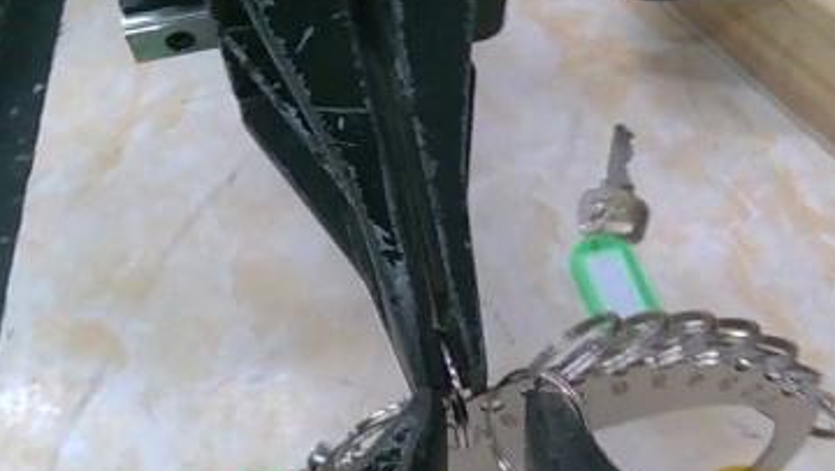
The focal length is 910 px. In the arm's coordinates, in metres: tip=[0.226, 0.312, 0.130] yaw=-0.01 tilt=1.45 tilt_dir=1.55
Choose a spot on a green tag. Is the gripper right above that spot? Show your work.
Green tag: pixel (611, 279)
Spot straight below the gripper: (486, 445)
Error right in the picture: about 0.047 m
Error up in the picture: about 0.104 m
Picture right, in the arm's axes = (cos(yaw), sin(yaw)) = (cos(-0.01), sin(-0.01)) = (1.000, -0.010)
Picture up, in the arm's axes = (-sin(yaw), cos(yaw)) = (0.010, 1.000)
Move = error right * picture right + error up * picture up = 0.047 * (1.000, -0.010) + 0.104 * (0.010, 1.000) = (0.048, 0.104) m
Target = tip + move = (0.226, 0.312) + (0.048, 0.104) = (0.274, 0.416) m
Distance to move = sqrt(0.048^2 + 0.104^2) = 0.115 m
Lined up (within 0.02 m)? 0.115 >= 0.02, so no
